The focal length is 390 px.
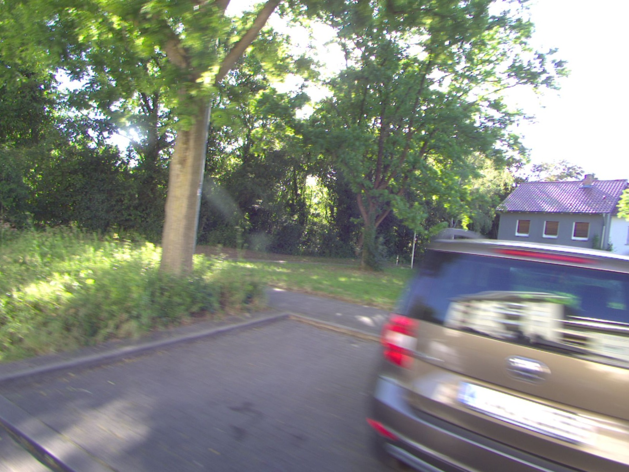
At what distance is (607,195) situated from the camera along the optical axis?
32697 millimetres

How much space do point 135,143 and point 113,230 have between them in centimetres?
446

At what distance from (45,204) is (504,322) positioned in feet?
56.4

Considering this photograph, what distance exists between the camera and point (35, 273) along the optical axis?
5326 mm

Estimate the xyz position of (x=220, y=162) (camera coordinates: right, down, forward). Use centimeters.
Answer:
(-711, -535, 2931)

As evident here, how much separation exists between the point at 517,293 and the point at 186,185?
18.0 ft

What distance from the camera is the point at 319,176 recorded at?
3137 cm

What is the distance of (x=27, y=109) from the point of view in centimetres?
1801

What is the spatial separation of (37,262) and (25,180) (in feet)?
40.4

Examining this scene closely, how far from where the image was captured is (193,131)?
6.40 metres

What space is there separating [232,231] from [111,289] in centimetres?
1746

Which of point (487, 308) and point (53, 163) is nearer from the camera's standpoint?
point (487, 308)

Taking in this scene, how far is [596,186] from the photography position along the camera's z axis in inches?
1367

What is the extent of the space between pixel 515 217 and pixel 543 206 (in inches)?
88.4

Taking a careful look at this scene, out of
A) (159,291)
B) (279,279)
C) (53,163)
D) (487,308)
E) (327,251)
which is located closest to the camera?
(487,308)

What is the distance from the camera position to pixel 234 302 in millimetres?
6305

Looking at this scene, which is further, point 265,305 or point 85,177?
point 85,177

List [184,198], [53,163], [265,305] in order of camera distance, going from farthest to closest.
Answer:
[53,163] → [265,305] → [184,198]

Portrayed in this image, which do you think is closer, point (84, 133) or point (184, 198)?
point (184, 198)

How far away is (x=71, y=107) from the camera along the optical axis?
8.47 metres

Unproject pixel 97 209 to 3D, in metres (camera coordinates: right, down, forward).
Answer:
(-9.25, -1.09, 16.31)

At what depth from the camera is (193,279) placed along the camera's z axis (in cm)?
599

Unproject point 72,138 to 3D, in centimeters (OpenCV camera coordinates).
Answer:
(-898, -349, 1428)
